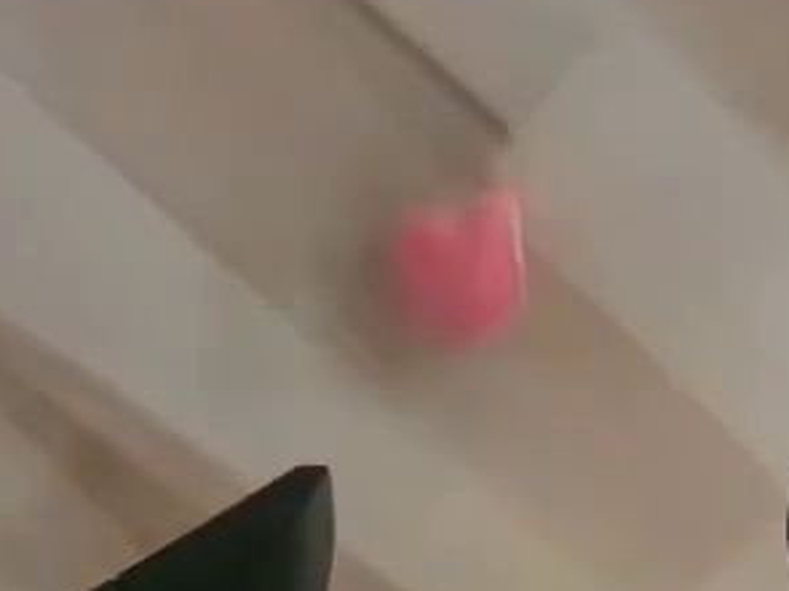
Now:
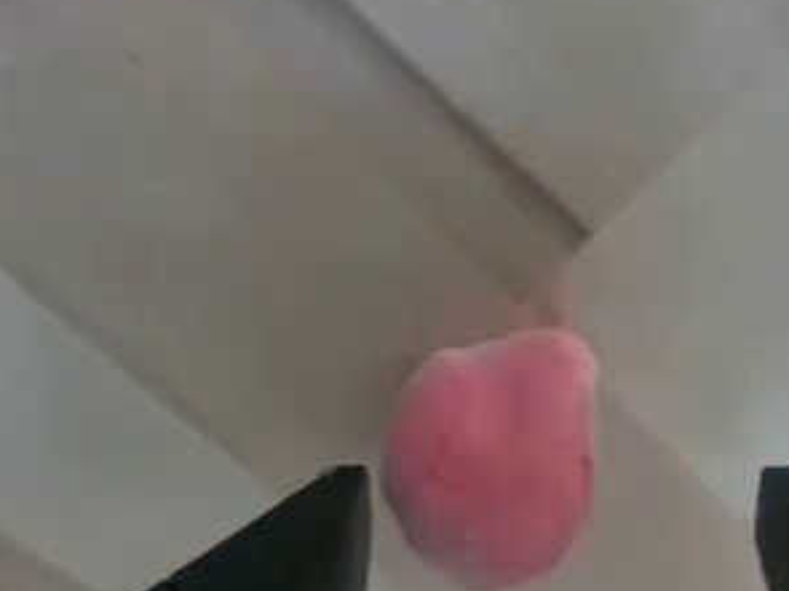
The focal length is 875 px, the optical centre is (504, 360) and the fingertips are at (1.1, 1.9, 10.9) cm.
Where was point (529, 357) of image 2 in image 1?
[476, 223]
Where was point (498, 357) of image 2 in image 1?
[455, 224]
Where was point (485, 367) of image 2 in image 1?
[447, 232]
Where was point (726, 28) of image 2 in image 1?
out of view
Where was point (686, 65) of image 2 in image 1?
[560, 19]
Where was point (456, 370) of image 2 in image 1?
[426, 235]
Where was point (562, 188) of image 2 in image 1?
[487, 97]
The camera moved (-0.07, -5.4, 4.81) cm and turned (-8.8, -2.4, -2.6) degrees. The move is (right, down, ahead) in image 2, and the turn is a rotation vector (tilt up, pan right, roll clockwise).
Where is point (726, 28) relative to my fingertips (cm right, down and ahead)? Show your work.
Same point in image 1: out of view, so can't triangulate
Depth by eye ≈ 10.5 cm
Right of the camera = (x - centre x) · depth / focal length = (726 - 504) · 10.5 / 875 = 2.7 cm
Down from the camera = (y - centre y) · depth / focal length = (28 - 360) · 10.5 / 875 = -4.0 cm
Offset = (right, down, depth) - fingertips = (2.7, -4.0, 10.5) - (1.1, 1.9, 10.9) = (1.6, -5.9, -0.4) cm
Between the fingers? no
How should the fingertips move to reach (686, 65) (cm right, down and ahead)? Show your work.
Same point in image 1: (560, 19)
Lens distortion: small
Without the rotation = (560, 19) rotated by (8.8, 2.4, 2.6) degrees = (623, -145)
Parallax in y = -145 - 65 = -210 px
Pixels from centre = -145 - 360 = -505 px
Depth = (focal length · move down - pixels from centre · move ahead) / parallax = (875 · (-5.4) - (-505) · 4.81) / (-210) = (-4725 - (-2429.05)) / (-210) = -2295.95 / (-210) = 10.9 cm
Right of the camera = (x - centre x) · depth / focal length = (686 - 504) · 10.9 / 875 = 2.3 cm
Down from the camera = (y - centre y) · depth / focal length = (65 - 360) · 10.9 / 875 = -3.7 cm
Offset = (right, down, depth) - fingertips = (2.3, -3.7, 10.9) - (1.1, 1.9, 10.9) = (1.2, -5.6, 0.0) cm
Between the fingers? no
